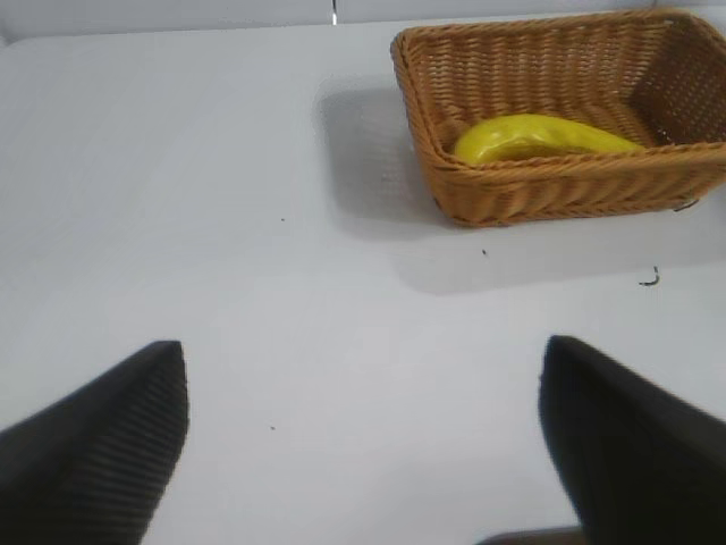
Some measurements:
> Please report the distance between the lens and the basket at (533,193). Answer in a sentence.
The distance between the lens and the basket at (533,193) is 39 cm.
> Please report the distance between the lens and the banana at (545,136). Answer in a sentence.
The distance between the lens and the banana at (545,136) is 43 cm.
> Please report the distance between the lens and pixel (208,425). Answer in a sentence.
The distance between the lens and pixel (208,425) is 34 cm.
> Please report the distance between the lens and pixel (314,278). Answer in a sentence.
The distance between the lens and pixel (314,278) is 40 cm.
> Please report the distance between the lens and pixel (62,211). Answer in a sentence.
The distance between the lens and pixel (62,211) is 43 cm.
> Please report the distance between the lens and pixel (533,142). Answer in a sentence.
The distance between the lens and pixel (533,142) is 43 cm.
